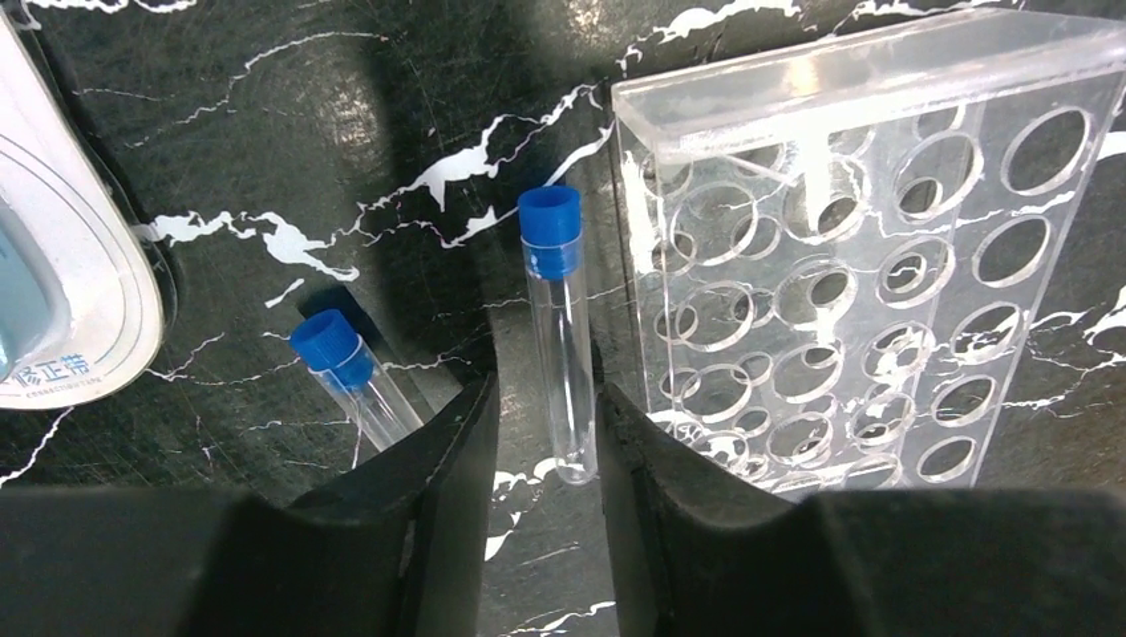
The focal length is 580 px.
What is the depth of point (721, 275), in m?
0.138
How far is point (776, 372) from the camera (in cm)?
15.7
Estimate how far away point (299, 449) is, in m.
0.152
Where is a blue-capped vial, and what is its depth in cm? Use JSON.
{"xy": [549, 205], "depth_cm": 11.3}
